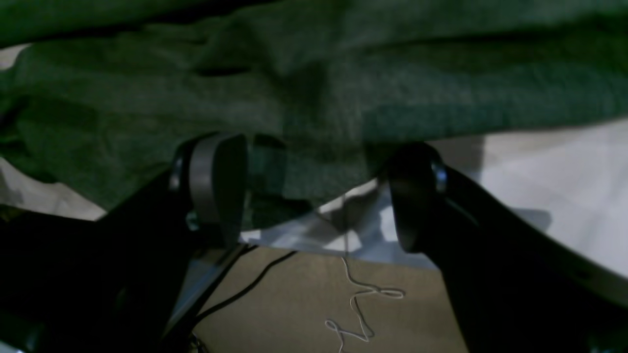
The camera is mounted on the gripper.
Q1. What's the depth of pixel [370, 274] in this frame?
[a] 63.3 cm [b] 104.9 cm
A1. b

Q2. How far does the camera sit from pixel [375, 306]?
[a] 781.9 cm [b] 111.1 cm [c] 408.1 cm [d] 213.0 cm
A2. b

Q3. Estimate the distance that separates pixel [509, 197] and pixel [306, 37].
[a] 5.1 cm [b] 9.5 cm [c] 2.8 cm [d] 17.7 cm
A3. b

